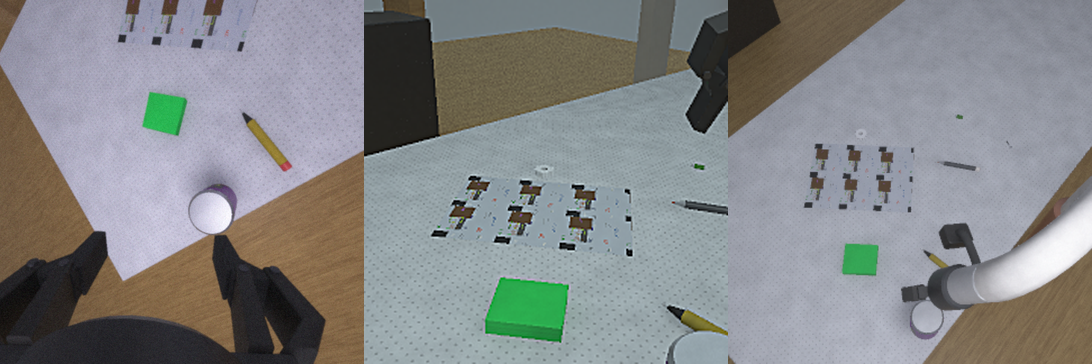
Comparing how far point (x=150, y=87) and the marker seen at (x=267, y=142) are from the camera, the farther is point (x=150, y=87).
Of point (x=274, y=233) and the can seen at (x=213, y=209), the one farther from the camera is point (x=274, y=233).
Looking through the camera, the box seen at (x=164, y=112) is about 387 millimetres away.
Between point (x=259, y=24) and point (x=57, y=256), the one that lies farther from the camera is point (x=57, y=256).
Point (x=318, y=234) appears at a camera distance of 899 millimetres.
